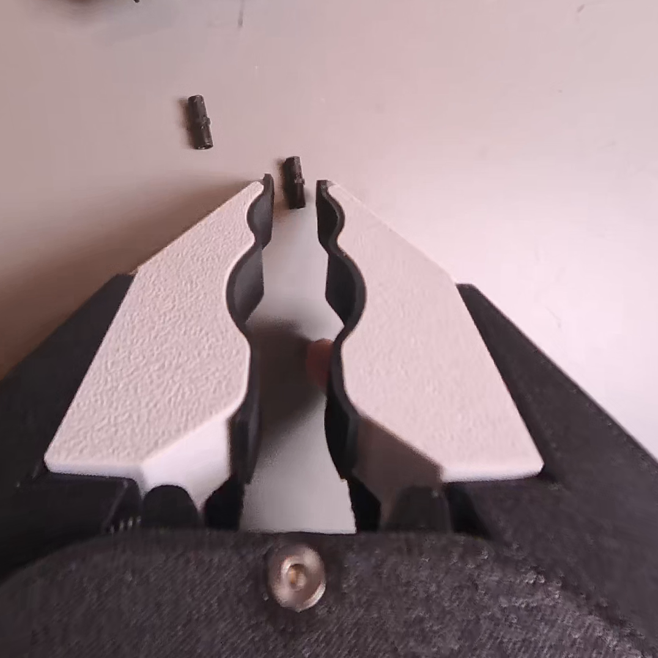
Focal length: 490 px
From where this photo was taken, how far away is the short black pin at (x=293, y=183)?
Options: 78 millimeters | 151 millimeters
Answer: 151 millimeters
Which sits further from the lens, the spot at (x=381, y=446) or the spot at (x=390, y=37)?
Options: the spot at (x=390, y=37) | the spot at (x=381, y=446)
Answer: the spot at (x=390, y=37)
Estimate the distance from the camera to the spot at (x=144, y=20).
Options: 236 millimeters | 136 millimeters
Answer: 136 millimeters
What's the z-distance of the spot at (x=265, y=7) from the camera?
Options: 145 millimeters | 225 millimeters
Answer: 145 millimeters
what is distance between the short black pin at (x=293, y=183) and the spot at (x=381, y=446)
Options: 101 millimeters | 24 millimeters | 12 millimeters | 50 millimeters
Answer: 101 millimeters
